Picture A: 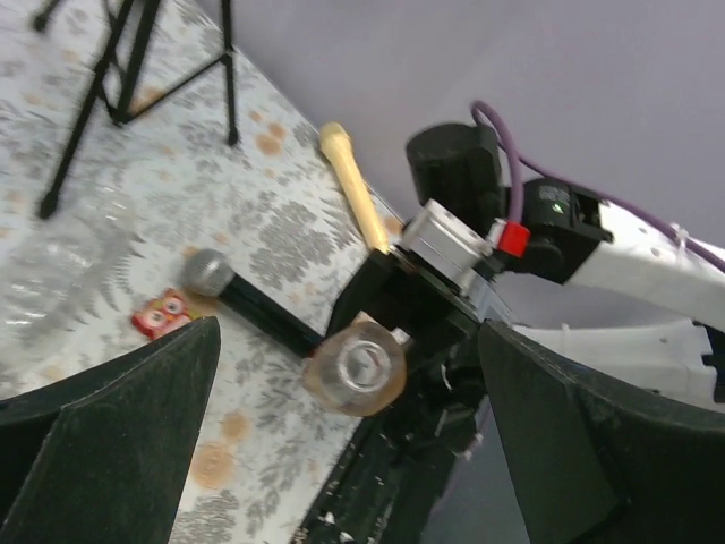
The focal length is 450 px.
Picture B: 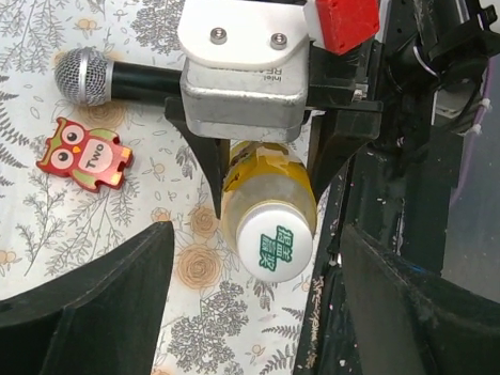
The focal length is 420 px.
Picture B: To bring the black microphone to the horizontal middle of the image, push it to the right.
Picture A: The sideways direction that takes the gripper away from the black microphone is right.
